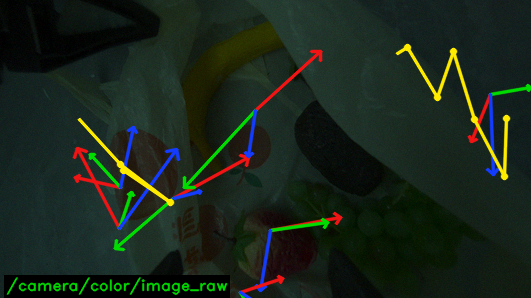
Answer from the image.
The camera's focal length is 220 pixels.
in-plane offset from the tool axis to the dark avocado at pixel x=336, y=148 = 0.068 meters to the right, 0.002 meters up.
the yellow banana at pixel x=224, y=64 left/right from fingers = 0.025 meters to the left.
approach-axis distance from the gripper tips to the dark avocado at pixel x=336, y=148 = 0.090 meters.
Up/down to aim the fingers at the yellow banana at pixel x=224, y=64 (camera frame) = Up.
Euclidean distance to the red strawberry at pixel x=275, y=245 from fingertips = 0.076 meters.
